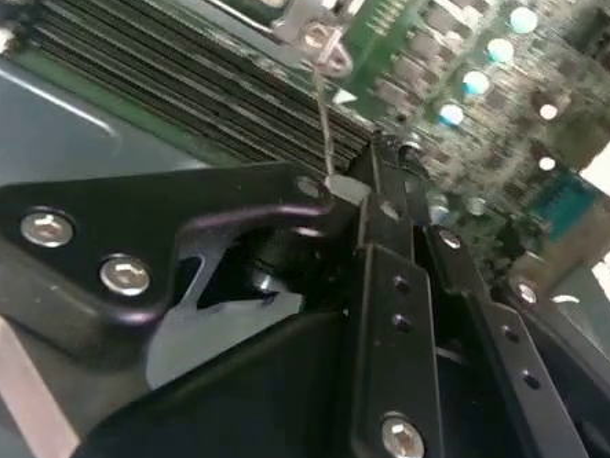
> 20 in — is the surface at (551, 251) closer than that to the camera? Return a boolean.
true
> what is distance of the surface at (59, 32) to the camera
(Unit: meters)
0.197 m
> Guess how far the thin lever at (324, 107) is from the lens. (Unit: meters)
0.207 m
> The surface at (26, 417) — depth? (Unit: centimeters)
7.0 cm
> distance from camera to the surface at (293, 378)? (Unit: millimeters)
74 mm
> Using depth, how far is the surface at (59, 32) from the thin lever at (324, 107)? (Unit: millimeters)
98 mm
